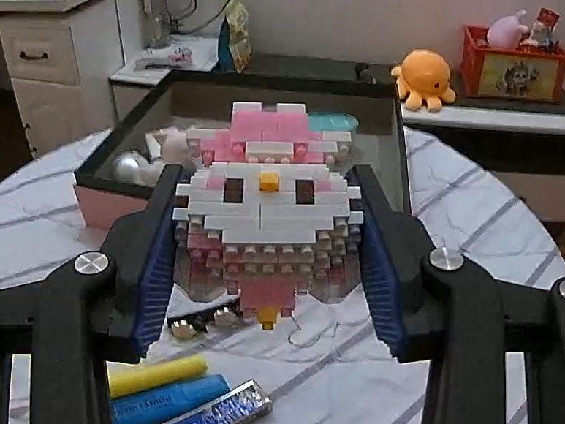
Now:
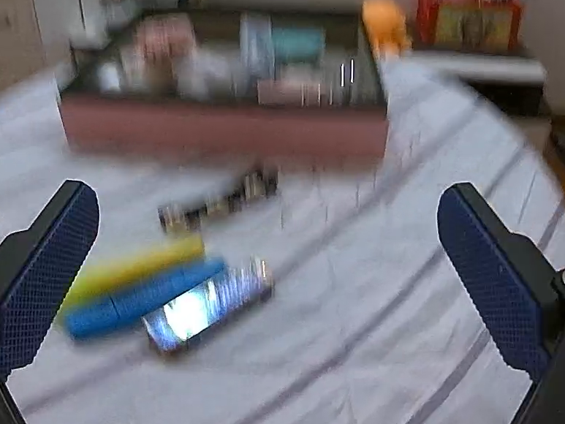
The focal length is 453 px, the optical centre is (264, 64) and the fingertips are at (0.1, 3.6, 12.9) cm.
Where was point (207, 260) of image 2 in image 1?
[206, 380]
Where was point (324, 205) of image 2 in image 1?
[334, 320]
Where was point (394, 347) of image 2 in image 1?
out of view
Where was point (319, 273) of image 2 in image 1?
[317, 395]
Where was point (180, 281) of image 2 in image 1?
[178, 399]
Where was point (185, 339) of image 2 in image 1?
out of view
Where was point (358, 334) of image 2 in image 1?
out of view
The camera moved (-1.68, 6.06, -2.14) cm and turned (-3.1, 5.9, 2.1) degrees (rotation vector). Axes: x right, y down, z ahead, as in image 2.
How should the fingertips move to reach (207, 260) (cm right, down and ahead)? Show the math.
Match in image 1: (206, 380)
Lens distortion: too large to triangulate
Depth ≈ 25.4 cm
Right of the camera ≈ -3.4 cm
Down from the camera ≈ 11.8 cm
From the fingertips = (right, down, depth) − fingertips = (-3.4, 11.8, 25.4) − (0.1, 3.6, 12.9) = (-3.5, 8.2, 12.5) cm
Between the fingers? no
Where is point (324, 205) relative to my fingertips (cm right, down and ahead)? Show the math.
Match in image 1: (334, 320)
Lens distortion: too large to triangulate
Depth ≈ 31.2 cm
Right of the camera ≈ 4.3 cm
Down from the camera ≈ 10.1 cm
From the fingertips = (right, down, depth) − fingertips = (4.3, 10.1, 31.2) − (0.1, 3.6, 12.9) = (4.2, 6.5, 18.3) cm
Between the fingers? no
